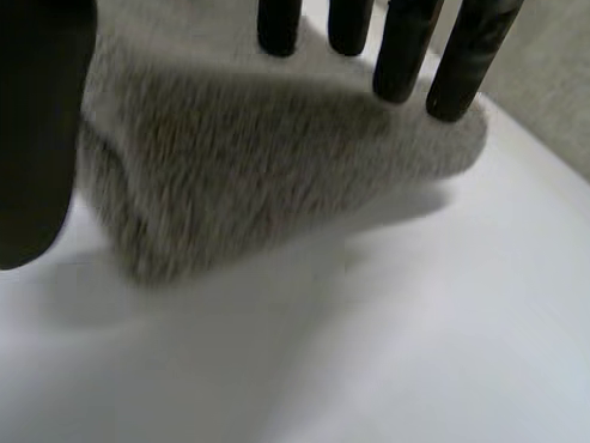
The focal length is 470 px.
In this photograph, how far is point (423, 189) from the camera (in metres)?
0.423

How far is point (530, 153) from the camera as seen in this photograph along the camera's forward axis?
21.96 inches

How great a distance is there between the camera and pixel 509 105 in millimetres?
618

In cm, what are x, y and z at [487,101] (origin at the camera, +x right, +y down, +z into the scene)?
(24.9, -15.6, 62.1)

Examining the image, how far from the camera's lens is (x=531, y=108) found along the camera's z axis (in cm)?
60.1

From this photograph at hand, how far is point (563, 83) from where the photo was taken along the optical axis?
1.886 feet

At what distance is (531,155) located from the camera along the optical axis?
1.827 ft

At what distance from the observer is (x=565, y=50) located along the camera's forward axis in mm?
568

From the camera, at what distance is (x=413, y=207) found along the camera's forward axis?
40.1cm

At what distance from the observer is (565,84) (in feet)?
1.880
